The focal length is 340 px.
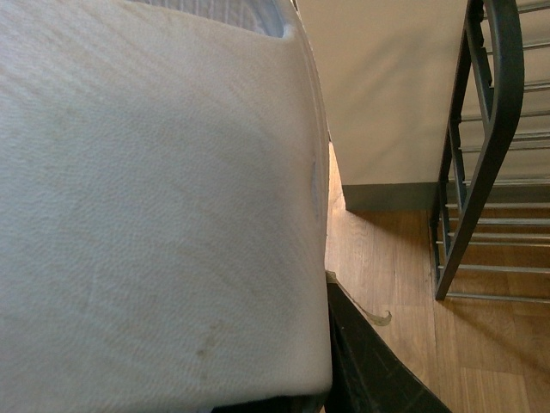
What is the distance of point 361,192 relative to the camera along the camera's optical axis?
733 mm

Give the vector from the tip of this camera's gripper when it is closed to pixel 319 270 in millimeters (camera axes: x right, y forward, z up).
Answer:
(1, -28, 9)

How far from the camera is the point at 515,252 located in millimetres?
654

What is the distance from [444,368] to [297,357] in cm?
65.3

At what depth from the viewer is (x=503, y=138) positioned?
0.288 metres

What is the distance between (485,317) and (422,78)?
1.445ft

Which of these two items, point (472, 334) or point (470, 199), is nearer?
point (470, 199)

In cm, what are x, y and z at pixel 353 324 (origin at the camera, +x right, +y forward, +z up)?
(1.7, 7.2, -2.4)

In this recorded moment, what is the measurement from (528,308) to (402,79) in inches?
18.39

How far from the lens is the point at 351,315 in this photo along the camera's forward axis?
0.247 feet

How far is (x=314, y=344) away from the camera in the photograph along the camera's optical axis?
0.069 m

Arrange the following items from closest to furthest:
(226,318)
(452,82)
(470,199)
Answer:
(226,318), (470,199), (452,82)

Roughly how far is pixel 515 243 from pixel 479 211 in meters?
0.350

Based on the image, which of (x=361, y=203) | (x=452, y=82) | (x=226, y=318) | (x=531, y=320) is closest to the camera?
(x=226, y=318)

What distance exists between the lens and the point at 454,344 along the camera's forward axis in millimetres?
606

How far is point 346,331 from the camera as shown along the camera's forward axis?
0.230 ft

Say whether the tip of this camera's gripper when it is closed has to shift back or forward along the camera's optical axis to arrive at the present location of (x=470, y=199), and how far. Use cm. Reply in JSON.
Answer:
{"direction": "forward", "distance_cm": 26.9}

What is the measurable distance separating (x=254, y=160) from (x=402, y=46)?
1.477 feet

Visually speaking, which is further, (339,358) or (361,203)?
(361,203)

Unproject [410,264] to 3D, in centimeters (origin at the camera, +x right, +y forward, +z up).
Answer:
(27.6, 69.4, -10.8)

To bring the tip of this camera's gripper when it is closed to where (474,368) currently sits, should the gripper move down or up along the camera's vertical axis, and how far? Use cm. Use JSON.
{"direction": "down", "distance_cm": 24.7}

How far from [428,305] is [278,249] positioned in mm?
674

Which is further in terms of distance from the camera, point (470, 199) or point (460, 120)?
point (460, 120)

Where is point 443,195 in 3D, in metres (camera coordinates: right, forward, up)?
(0.309, 0.624, 0.029)

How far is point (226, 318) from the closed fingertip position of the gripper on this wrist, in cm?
4.4

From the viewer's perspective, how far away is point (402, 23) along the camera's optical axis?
408mm

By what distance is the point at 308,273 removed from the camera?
0.069 metres
